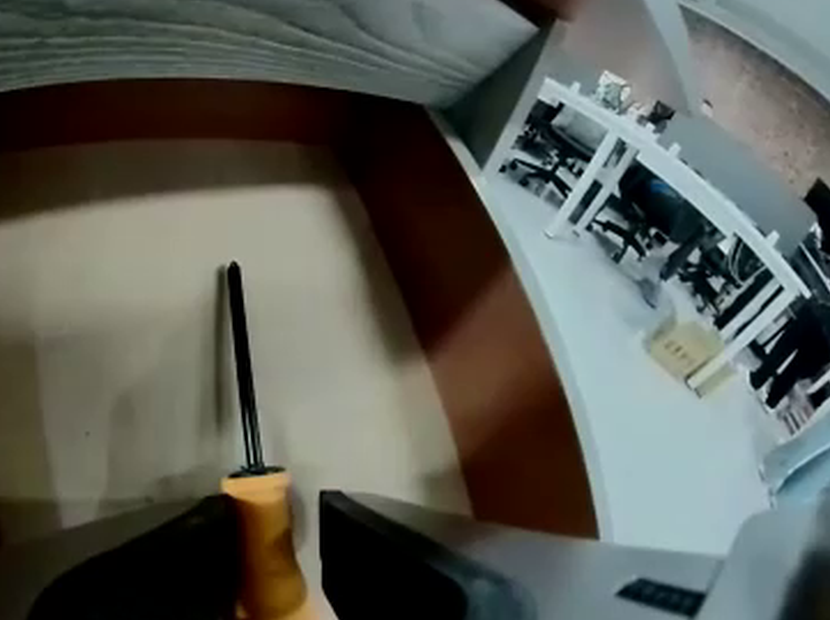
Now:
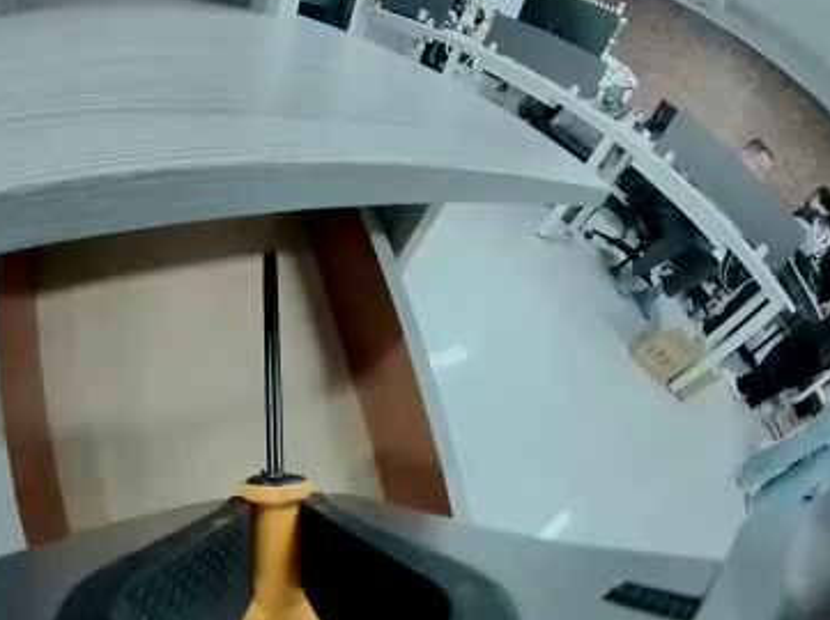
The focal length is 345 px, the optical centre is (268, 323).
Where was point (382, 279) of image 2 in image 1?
[472, 194]
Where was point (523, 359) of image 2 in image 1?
hidden
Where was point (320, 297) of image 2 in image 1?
[370, 242]
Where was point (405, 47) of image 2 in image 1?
hidden
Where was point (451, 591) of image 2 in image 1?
on the gripper
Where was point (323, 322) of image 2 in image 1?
[377, 273]
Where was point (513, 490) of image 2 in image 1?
hidden
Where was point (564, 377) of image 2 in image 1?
[584, 377]
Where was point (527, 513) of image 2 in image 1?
hidden
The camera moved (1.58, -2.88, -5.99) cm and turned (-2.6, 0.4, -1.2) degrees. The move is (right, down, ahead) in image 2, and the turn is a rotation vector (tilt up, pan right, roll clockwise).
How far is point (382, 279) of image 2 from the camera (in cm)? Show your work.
Match in image 1: (472, 194)
Lens distortion: too large to triangulate
Estimated depth ≈ 17.0 cm
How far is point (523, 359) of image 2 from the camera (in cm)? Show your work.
Match in image 1: hidden, so can't triangulate
Estimated depth ≈ 106.4 cm
